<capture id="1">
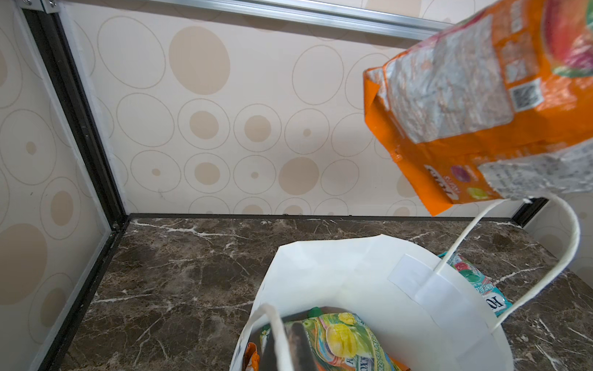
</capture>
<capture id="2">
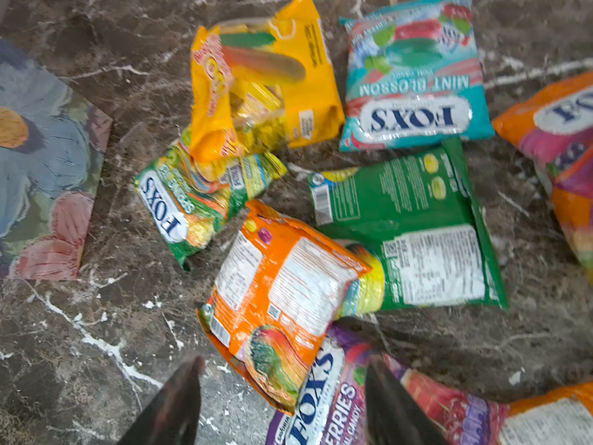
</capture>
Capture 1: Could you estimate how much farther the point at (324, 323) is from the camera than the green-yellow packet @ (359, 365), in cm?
4.8 cm
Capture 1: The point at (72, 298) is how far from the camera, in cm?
43.2 cm
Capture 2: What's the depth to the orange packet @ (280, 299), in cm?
25.0 cm
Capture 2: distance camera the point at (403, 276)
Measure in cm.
24.9 cm
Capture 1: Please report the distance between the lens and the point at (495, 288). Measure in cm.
53.2 cm
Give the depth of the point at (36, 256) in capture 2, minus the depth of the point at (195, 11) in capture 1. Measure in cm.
-9.2 cm
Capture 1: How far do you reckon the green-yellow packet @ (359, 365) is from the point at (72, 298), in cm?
52.7 cm
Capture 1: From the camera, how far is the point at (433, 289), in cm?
25.0 cm
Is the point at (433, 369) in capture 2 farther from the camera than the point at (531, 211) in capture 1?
no
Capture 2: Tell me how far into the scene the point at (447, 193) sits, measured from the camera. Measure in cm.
25.4 cm
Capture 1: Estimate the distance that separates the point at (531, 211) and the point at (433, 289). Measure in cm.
81.9 cm
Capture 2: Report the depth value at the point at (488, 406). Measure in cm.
21.2 cm
